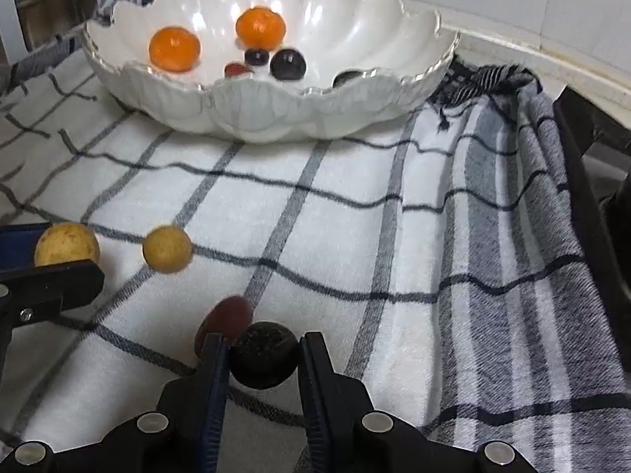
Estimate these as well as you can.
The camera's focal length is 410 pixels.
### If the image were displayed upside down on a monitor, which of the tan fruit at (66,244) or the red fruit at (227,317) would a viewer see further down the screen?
The tan fruit.

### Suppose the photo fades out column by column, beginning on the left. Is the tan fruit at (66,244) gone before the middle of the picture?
Yes.

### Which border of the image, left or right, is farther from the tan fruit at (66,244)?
Right.

